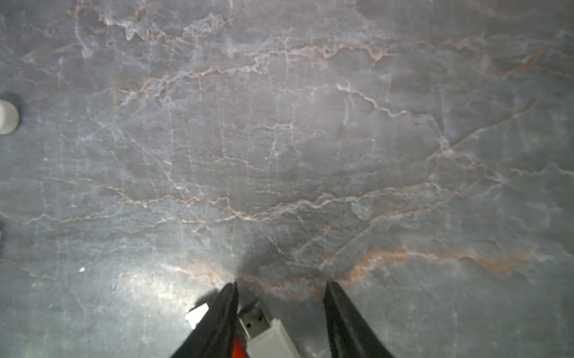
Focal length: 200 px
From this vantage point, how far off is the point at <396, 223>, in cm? Around 9.5 centimetres.
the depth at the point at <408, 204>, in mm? Its depth is about 95 millimetres.
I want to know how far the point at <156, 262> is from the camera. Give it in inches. I'd estimate 4.0 inches.
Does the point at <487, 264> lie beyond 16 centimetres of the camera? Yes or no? no
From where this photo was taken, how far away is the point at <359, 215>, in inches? The camera is 3.8 inches from the point at <359, 215>.
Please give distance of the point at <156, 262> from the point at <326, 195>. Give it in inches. About 3.6 inches, straight-line.
